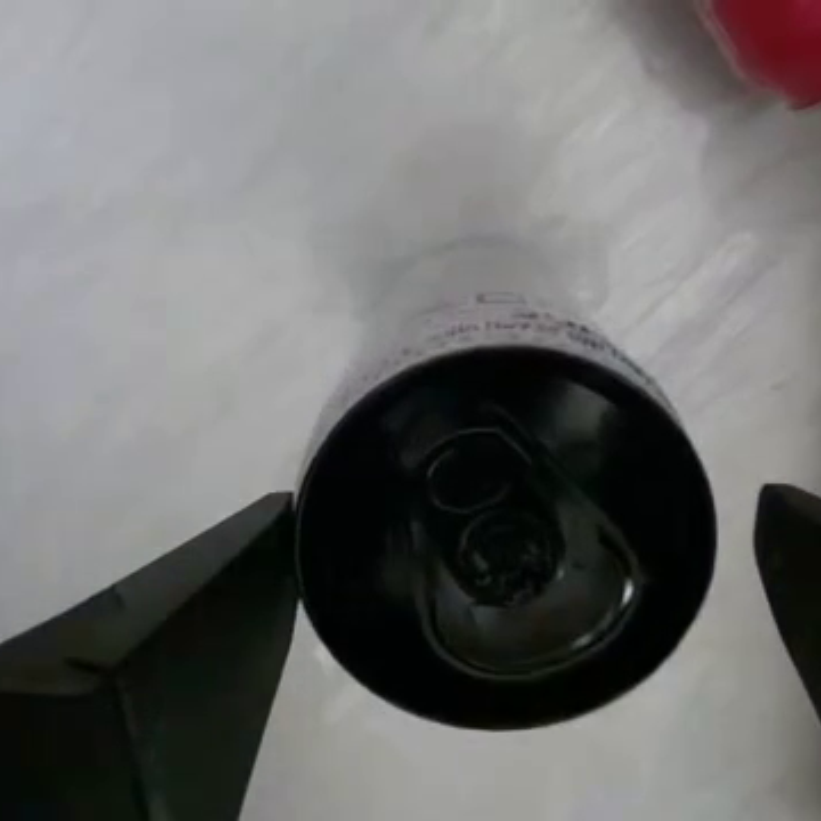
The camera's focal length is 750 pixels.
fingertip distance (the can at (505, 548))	0.7 centimeters
